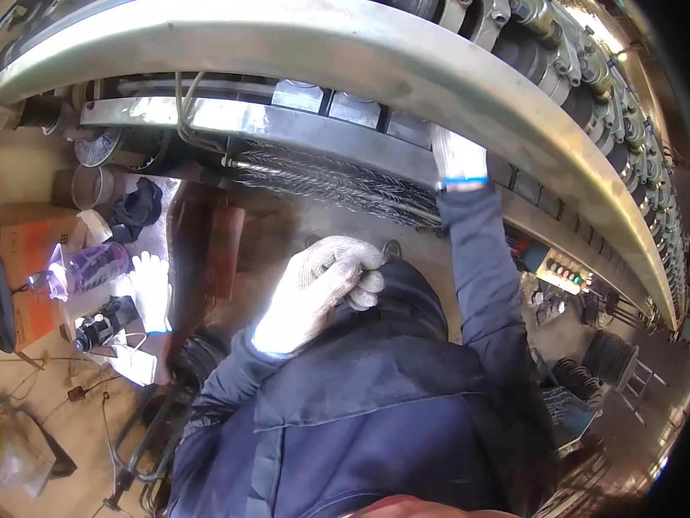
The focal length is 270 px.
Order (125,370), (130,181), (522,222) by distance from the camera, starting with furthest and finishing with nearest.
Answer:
1. (125,370)
2. (130,181)
3. (522,222)

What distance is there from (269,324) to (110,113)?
17.74 inches

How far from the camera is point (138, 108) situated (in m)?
0.274

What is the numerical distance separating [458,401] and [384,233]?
48.37 inches

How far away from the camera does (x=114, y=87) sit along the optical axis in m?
0.268

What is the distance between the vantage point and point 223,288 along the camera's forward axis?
0.937 meters

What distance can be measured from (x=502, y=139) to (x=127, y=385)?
1.994 metres

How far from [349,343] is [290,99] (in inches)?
12.69

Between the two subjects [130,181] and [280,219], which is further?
[280,219]

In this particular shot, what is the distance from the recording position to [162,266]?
599 millimetres

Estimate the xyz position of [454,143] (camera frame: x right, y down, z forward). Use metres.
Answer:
(0.115, -0.115, 0.235)

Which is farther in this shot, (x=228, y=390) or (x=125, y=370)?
(x=125, y=370)

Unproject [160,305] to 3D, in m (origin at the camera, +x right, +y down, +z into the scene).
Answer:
(-0.506, 0.132, 0.598)

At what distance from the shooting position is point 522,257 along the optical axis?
0.703 metres

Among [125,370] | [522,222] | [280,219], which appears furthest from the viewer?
[280,219]

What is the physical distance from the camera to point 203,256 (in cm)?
98.5

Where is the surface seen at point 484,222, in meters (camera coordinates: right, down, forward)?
(0.154, -0.039, 0.261)

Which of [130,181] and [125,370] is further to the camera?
[125,370]

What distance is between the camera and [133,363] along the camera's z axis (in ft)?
2.017

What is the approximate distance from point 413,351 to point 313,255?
149 millimetres

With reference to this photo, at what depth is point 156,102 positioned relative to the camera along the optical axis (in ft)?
0.904

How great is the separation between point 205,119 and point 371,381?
0.395 m

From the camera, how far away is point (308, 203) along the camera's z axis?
1.317 meters
